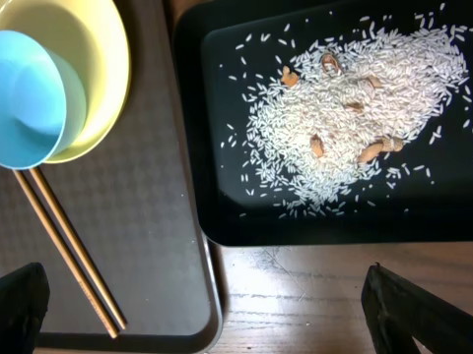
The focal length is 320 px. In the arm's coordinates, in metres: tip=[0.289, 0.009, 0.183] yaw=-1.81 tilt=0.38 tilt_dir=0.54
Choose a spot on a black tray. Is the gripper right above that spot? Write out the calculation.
Black tray: pixel (456, 206)
Going straight down, the gripper lands at: (263, 182)
Offset right in the picture ≈ 0.146 m
Offset up in the picture ≈ -0.010 m
Picture right, in the arm's axes = (cos(yaw), sin(yaw)) = (cos(-1.81), sin(-1.81)) = (-0.237, -0.972)
Picture up, in the arm's axes = (-sin(yaw), cos(yaw)) = (0.972, -0.237)
Move = offset right * picture right + offset up * picture up = 0.146 * (-0.237, -0.972) + (-0.010) * (0.972, -0.237) = (-0.044, -0.140) m
New position = tip + move = (0.289, 0.009) + (-0.044, -0.140) = (0.245, -0.131) m
Length of the move = sqrt((-0.044)^2 + (-0.140)^2) = 0.147 m
Lined up (within 0.02 m)? 0.147 >= 0.02, so no
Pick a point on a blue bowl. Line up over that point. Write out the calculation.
Blue bowl: pixel (21, 88)
Going straight down, the gripper lands at: (263, 182)
Offset right in the picture ≈ -0.248 m
Offset up in the picture ≈ 0.085 m
Picture right, in the arm's axes = (cos(yaw), sin(yaw)) = (cos(-1.81), sin(-1.81)) = (-0.237, -0.972)
Picture up, in the arm's axes = (-sin(yaw), cos(yaw)) = (0.972, -0.237)
Move = offset right * picture right + offset up * picture up = -0.248 * (-0.237, -0.972) + 0.085 * (0.972, -0.237) = (0.141, 0.221) m
New position = tip + move = (0.289, 0.009) + (0.141, 0.221) = (0.430, 0.230) m
Length of the move = sqrt(0.141^2 + 0.221^2) = 0.262 m
Lined up before the move (within 0.02 m)? 0.262 >= 0.02, so no
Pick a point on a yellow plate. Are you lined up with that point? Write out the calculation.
Yellow plate: pixel (76, 26)
Going straight down, the gripper lands at: (263, 182)
Offset right in the picture ≈ -0.178 m
Offset up in the picture ≈ 0.141 m
Picture right, in the arm's axes = (cos(yaw), sin(yaw)) = (cos(-1.81), sin(-1.81)) = (-0.237, -0.972)
Picture up, in the arm's axes = (-sin(yaw), cos(yaw)) = (0.972, -0.237)
Move = offset right * picture right + offset up * picture up = -0.178 * (-0.237, -0.972) + 0.141 * (0.972, -0.237) = (0.179, 0.140) m
New position = tip + move = (0.289, 0.009) + (0.179, 0.140) = (0.468, 0.149) m
Length of the move = sqrt(0.179^2 + 0.140^2) = 0.227 m
Lined up (within 0.02 m)? 0.227 >= 0.02, so no
